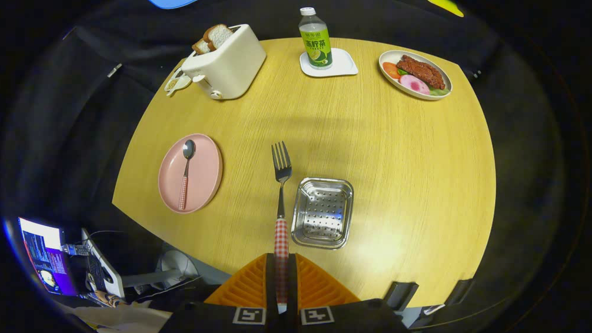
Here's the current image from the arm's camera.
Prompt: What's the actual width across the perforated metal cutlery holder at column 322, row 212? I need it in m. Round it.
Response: Roughly 0.10 m.

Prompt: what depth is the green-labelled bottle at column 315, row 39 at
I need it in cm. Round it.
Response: Roughly 30 cm.

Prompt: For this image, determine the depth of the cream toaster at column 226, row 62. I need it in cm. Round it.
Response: Roughly 33 cm.

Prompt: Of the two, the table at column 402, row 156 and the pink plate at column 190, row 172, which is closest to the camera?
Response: The table.

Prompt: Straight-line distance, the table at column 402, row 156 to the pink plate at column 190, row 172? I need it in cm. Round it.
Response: Roughly 47 cm.

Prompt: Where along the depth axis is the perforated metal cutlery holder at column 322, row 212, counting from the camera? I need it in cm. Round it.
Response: Roughly 32 cm.

